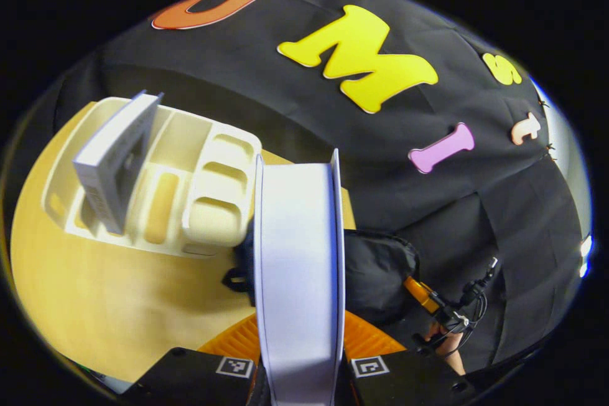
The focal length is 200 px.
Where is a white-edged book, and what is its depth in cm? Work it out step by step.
Pixel: (298, 274)
Edge pixels: (253, 284), (344, 283)
Apparent size = sqrt((344 - 253)^2 + (284 - 283)^2) = 91 px
Actual size ≈ 4.1 cm
Distance from the camera = focal length * actual size / apparent size = 200 * 4.1 / 91 = 9.0 cm
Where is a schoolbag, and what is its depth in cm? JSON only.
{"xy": [380, 274], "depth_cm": 39.4}
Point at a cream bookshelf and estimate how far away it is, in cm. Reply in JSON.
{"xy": [200, 187], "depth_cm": 25.1}
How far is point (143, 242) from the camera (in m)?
0.271
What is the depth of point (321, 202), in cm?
9.1
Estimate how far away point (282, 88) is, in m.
0.346
